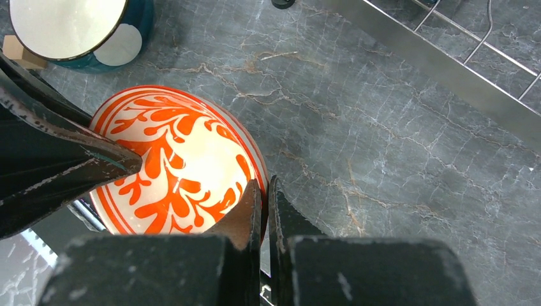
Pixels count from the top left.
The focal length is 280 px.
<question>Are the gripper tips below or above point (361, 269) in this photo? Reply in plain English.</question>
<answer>In the photo, the gripper tips are above point (361, 269).</answer>
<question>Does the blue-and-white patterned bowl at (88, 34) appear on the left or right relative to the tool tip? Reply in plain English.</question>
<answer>My answer: left.</answer>
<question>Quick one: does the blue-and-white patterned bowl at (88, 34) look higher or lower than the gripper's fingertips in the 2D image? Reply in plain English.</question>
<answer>In the 2D image, the blue-and-white patterned bowl at (88, 34) appears higher than the gripper's fingertips.</answer>
